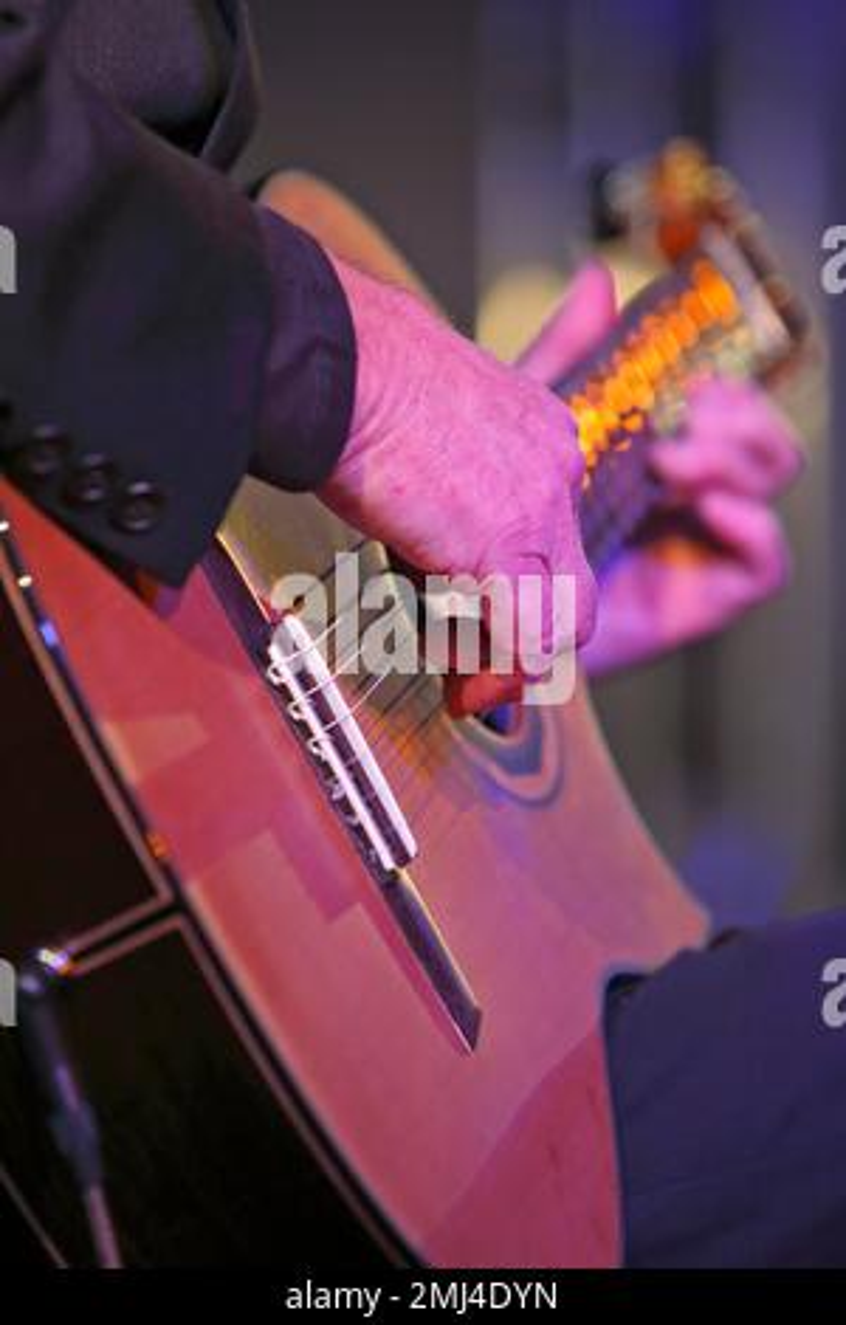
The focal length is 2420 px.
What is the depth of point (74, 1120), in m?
0.665
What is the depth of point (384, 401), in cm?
71.2
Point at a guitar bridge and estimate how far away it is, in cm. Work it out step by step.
Position in the image: (339, 745)
Endpoints: (277, 627), (401, 866)
Size in the image = sqrt((401 - 277)^2 + (866 - 627)^2) = 269 px
Actual size ≈ 8.0 cm
Distance = focal length * actual size / size in the image = 2420 * 8.0 / 269 = 72.0 cm
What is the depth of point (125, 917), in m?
0.664
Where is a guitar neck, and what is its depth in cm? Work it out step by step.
Position in the image: (664, 370)
Endpoints: (582, 531), (757, 246)
Size in the image = sqrt((757 - 582)^2 + (531 - 246)^2) = 334 px
Actual size ≈ 15.1 cm
Distance = focal length * actual size / size in the image = 2420 * 15.1 / 334 = 109.4 cm
